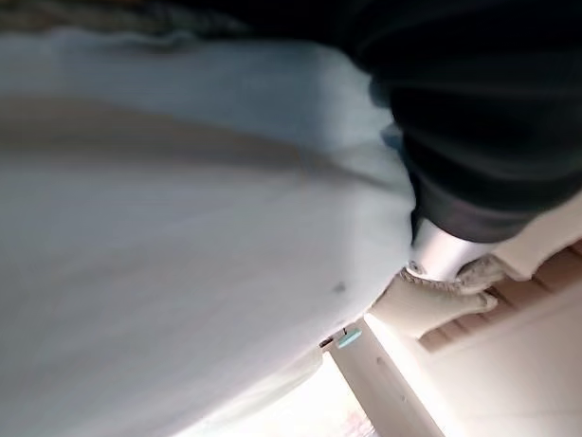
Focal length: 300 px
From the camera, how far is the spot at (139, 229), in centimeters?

9.4cm.

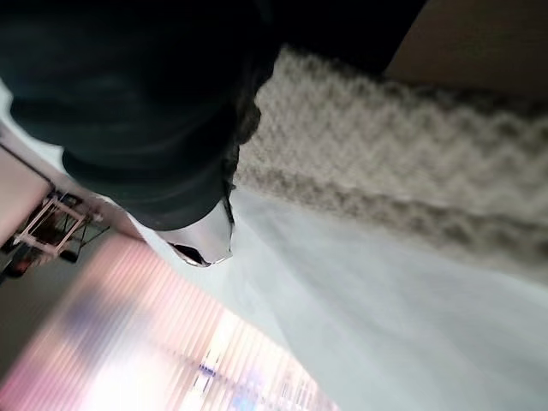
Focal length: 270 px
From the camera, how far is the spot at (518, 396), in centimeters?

11.3cm.

